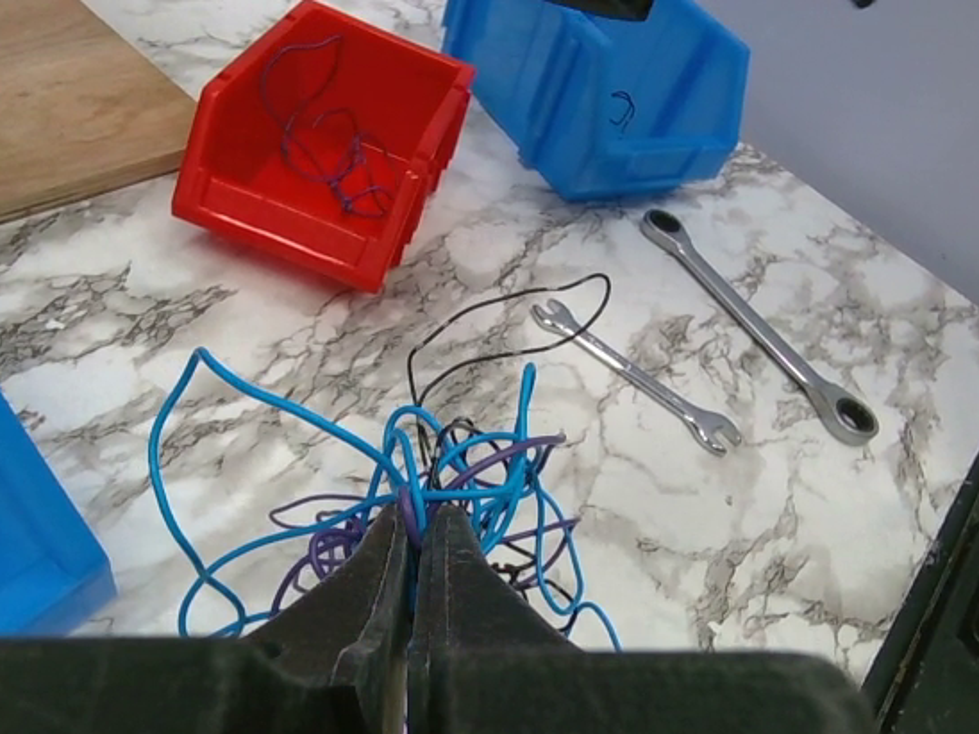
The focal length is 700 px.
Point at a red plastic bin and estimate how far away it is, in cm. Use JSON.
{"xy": [402, 90], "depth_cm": 46.3}
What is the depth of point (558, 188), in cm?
52.8
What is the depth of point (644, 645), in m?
0.33
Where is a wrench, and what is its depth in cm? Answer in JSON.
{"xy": [851, 420], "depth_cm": 46.6}
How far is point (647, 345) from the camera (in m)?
0.46
